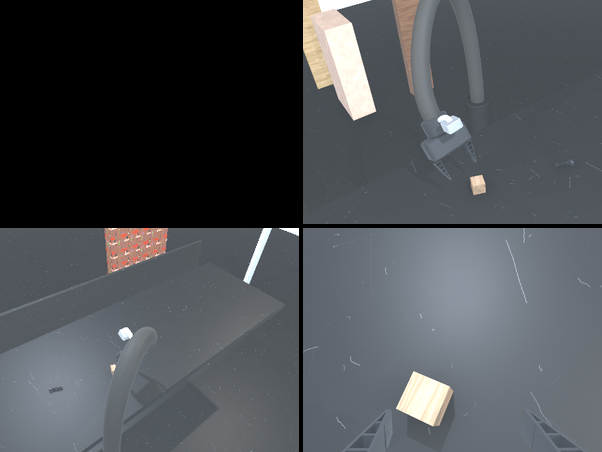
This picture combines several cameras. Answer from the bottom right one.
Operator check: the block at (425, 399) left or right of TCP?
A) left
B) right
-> A) left
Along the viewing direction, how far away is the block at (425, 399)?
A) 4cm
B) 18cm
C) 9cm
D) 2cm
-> B) 18cm
